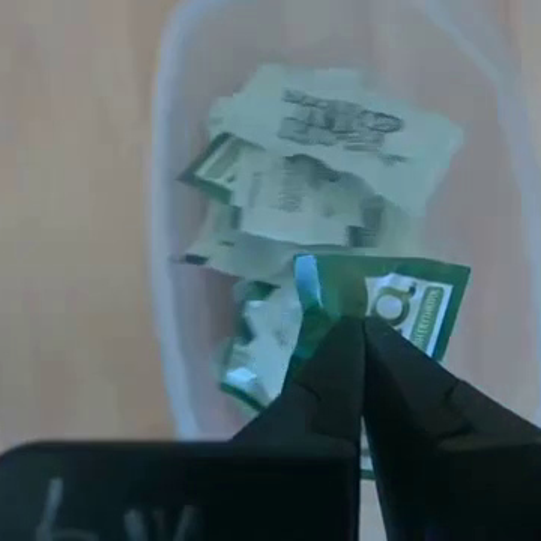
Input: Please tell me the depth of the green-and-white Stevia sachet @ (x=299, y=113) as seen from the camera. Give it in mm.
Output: Approx. 134 mm.
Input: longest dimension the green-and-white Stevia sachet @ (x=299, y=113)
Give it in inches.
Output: Approx. 2.4 in.
